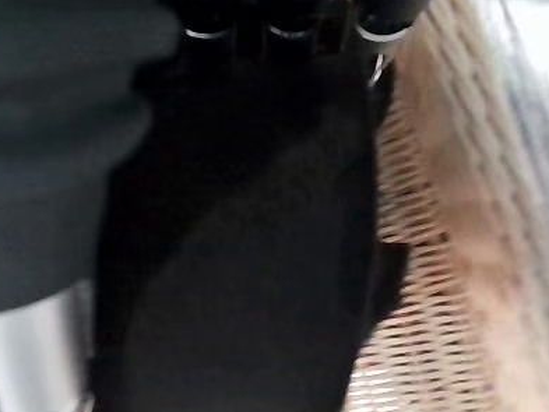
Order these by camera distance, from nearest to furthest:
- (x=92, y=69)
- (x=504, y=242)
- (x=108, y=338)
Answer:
(x=92, y=69) < (x=108, y=338) < (x=504, y=242)

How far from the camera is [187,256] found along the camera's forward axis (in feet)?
0.343

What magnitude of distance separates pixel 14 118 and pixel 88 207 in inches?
0.67

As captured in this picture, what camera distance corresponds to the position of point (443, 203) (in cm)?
23.9

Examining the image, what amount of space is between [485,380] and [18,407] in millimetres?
227

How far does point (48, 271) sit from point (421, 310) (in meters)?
0.216

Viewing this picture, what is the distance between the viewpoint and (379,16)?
0.323 ft

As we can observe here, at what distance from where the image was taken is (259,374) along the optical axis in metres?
0.110

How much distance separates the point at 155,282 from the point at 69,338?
0.032 m

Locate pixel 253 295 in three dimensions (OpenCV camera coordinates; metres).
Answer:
(-0.005, 0.022, 0.109)

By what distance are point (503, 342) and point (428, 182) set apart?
8.6 centimetres

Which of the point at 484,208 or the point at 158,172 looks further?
the point at 484,208

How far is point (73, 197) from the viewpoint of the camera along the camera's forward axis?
59 millimetres

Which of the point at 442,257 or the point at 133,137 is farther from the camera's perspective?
the point at 442,257

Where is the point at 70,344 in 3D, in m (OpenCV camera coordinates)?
(-0.036, 0.025, 0.074)

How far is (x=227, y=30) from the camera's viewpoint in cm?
10.5

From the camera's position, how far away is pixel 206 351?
10.7 cm

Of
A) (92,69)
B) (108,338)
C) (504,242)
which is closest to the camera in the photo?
(92,69)

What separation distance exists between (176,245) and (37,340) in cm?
4.1

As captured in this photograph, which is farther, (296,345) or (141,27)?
(296,345)

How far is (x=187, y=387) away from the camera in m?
0.107

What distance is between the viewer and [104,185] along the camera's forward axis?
64 millimetres

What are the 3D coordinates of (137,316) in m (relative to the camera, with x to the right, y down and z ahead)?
(-0.033, 0.027, 0.103)
